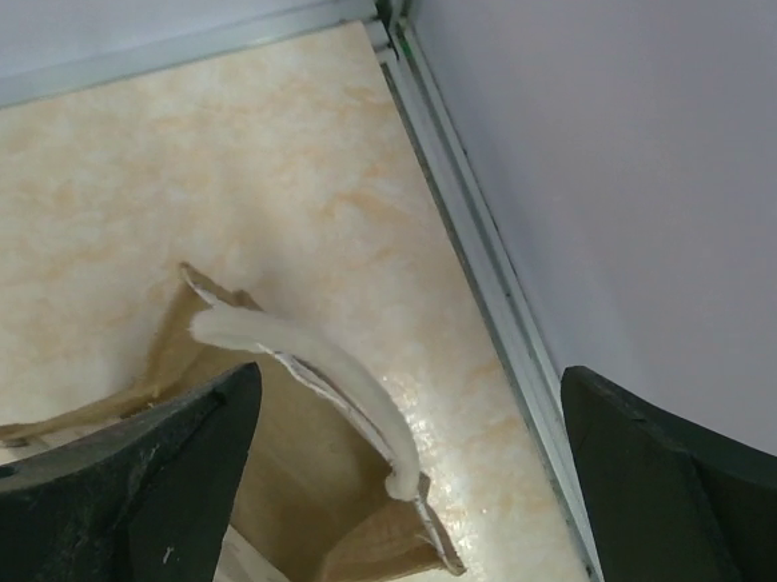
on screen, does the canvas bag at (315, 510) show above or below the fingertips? below
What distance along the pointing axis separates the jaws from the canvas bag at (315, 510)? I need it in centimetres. 5.3 cm
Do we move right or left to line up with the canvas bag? left
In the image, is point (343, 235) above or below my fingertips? above
